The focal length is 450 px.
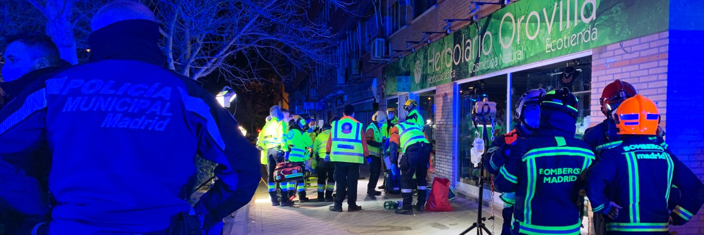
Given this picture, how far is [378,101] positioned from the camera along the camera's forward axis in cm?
1655

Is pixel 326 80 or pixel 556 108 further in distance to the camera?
pixel 326 80

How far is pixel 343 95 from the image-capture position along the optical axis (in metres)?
24.9

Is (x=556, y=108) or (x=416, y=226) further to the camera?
(x=416, y=226)

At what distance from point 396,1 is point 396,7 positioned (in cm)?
27

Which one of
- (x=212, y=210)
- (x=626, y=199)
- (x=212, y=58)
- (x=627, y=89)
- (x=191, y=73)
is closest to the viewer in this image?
(x=212, y=210)

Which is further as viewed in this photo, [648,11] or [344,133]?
[344,133]

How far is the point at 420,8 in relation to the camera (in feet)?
41.7

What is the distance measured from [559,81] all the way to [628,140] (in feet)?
13.2

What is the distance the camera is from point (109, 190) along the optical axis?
69.1 inches

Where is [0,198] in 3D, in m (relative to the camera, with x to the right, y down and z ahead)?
(-1.47, 0.34, 1.88)

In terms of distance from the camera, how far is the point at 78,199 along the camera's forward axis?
175cm

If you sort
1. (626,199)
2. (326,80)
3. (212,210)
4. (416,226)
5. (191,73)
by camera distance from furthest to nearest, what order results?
1. (326,80)
2. (191,73)
3. (416,226)
4. (626,199)
5. (212,210)

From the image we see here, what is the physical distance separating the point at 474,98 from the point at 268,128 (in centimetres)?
441

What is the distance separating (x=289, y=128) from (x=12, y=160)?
295 inches

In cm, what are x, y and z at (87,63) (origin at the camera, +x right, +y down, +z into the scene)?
(-111, -23, 189)

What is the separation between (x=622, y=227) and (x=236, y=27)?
10306 mm

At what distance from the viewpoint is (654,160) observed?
3395 mm

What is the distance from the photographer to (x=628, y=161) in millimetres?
3389

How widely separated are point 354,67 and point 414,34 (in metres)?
7.22

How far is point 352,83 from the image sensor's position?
844 inches

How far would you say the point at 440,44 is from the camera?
1087 cm

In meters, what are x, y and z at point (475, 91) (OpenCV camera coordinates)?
(2.64, -0.56, 9.62)
